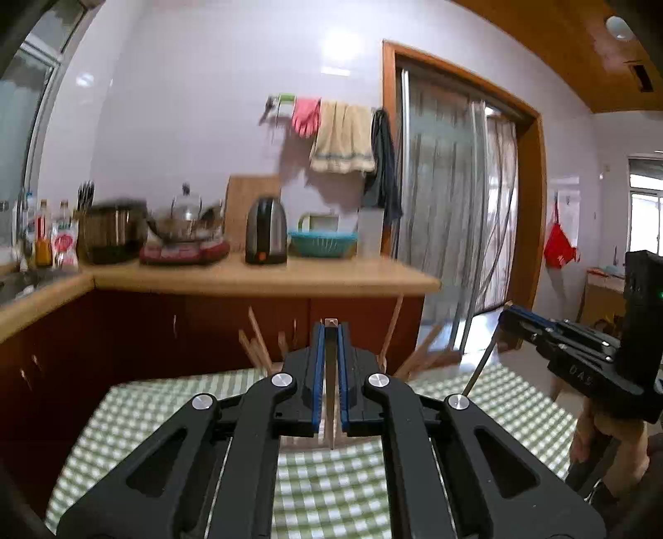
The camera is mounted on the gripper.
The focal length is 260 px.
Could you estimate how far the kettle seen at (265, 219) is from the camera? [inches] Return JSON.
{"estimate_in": 30.5}
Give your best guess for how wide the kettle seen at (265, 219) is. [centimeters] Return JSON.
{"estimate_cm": 13.4}
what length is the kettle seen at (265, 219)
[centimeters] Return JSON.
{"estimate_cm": 21.6}
